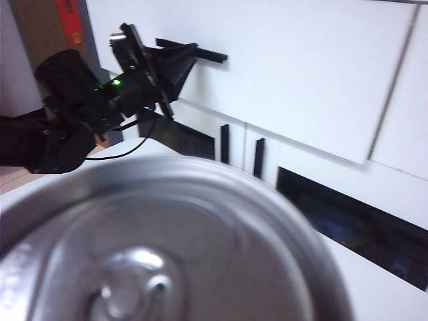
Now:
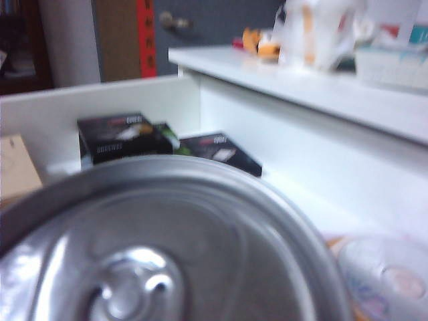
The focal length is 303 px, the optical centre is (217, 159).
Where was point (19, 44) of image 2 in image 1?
out of view
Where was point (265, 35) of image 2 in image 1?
out of view
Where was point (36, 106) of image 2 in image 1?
out of view
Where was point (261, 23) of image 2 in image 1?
out of view
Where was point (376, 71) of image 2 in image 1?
out of view
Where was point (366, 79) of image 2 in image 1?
out of view
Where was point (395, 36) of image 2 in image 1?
out of view
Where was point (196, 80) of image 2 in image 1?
out of view
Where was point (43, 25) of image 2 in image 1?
out of view
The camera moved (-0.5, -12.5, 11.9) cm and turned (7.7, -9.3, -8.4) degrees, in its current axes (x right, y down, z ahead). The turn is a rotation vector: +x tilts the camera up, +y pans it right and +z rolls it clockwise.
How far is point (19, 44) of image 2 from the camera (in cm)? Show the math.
Match in image 1: out of view, so can't triangulate
Depth ≈ 166.8 cm
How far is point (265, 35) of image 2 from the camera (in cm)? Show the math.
Match in image 1: out of view, so can't triangulate
Depth ≈ 47.4 cm
